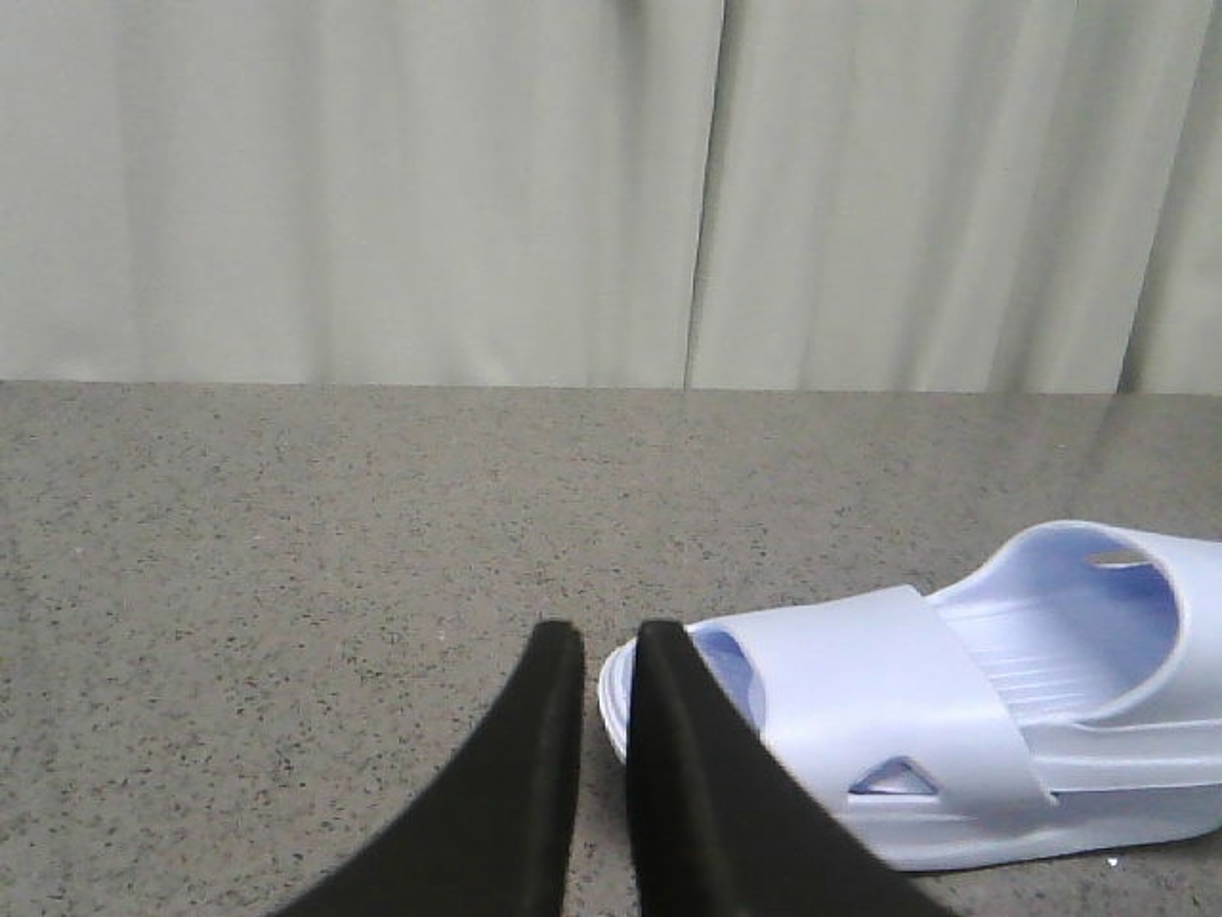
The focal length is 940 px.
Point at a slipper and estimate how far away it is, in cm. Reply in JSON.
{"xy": [1028, 711], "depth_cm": 31.6}
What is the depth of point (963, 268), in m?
0.700
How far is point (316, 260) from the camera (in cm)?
57.5
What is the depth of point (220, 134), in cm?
53.0
